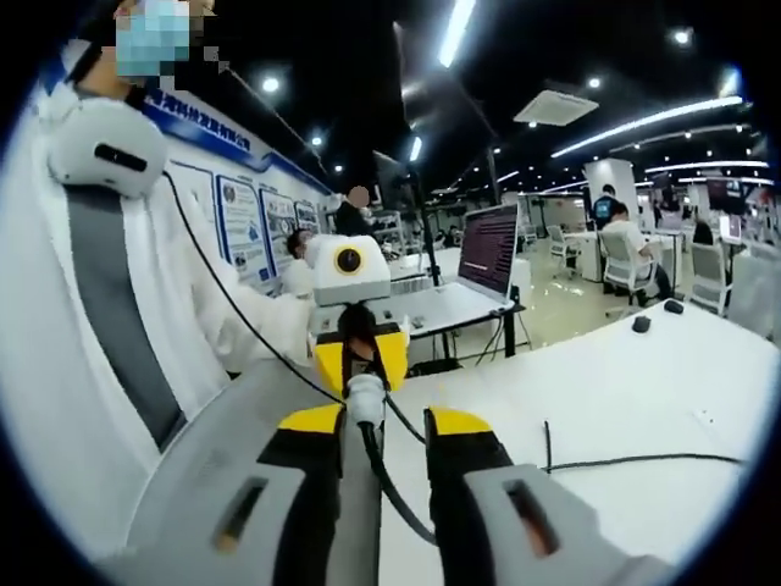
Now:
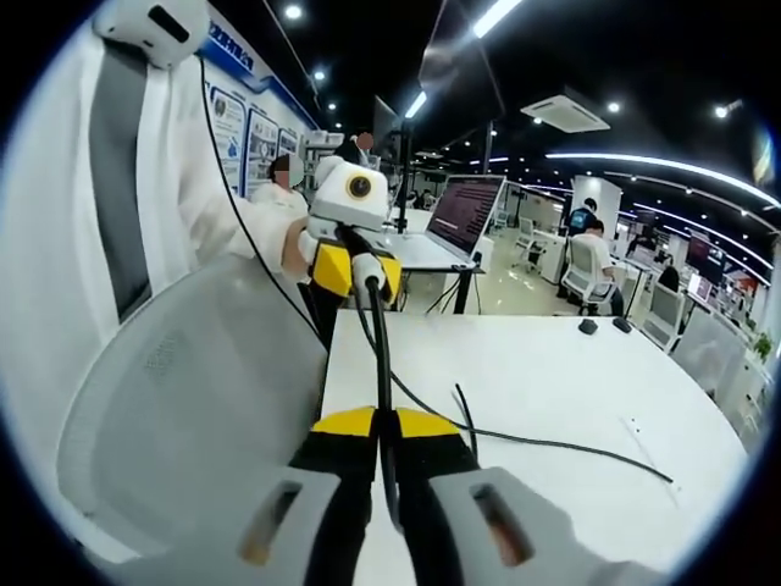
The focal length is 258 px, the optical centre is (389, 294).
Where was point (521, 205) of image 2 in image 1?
[545, 213]
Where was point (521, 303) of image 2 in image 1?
[571, 312]
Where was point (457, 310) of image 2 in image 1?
[507, 351]
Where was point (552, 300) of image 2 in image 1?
[600, 299]
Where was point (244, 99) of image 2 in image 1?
[251, 180]
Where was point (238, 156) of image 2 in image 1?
[260, 238]
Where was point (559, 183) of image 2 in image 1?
[572, 179]
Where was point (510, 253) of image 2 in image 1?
[548, 265]
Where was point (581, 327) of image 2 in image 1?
[634, 327]
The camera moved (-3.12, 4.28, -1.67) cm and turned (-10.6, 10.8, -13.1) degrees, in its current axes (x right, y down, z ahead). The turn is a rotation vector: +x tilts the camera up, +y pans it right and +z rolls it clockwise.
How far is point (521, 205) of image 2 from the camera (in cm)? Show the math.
In image 1: (545, 213)
Lens distortion: too large to triangulate
Depth by eye ≈ 546.3 cm
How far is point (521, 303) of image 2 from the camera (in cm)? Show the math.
In image 1: (571, 312)
Lens distortion: too large to triangulate
Depth by eye ≈ 290.6 cm
